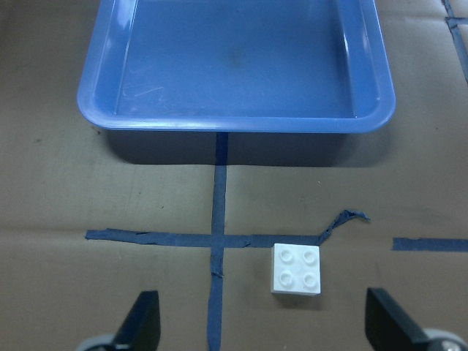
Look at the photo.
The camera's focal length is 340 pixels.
Is the white block at a distance of less than 39 mm from the tips of the gripper fingers?
No
